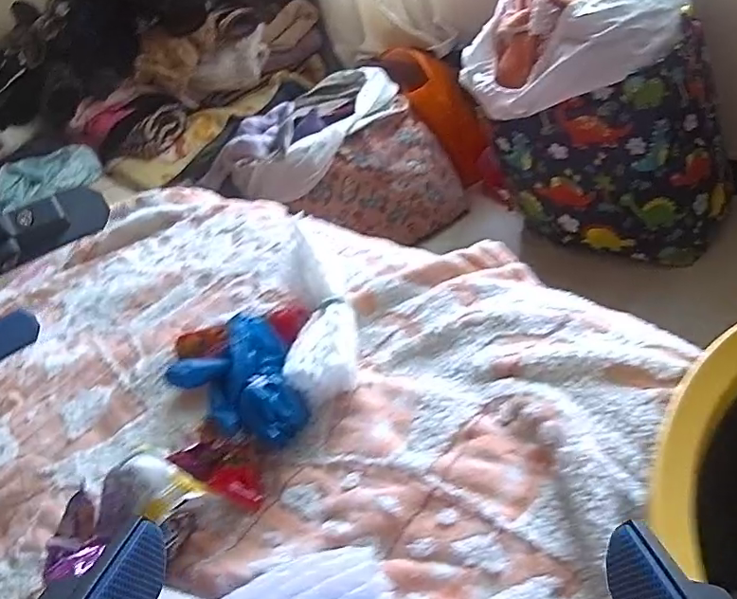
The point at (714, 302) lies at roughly 100 centimetres from the camera.
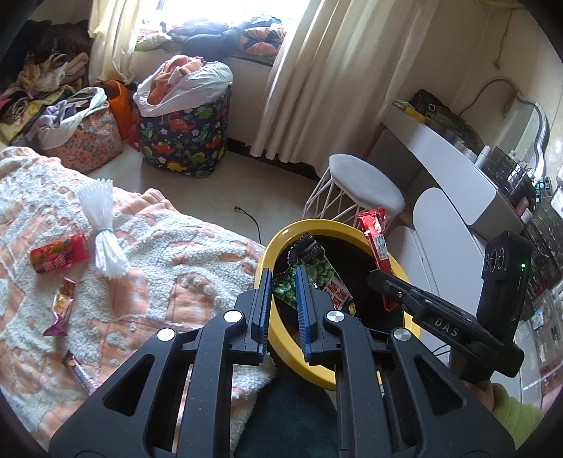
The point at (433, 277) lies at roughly 51 centimetres from the camera.
